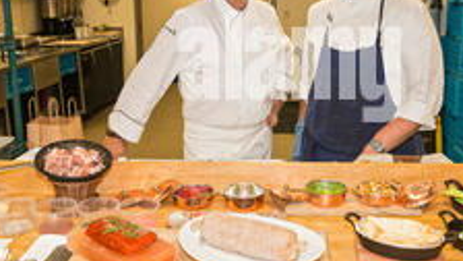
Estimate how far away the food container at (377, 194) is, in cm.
141.7
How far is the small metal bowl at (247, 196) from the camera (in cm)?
136.1
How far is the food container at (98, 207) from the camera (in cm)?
130.7
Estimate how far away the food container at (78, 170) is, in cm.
138.1
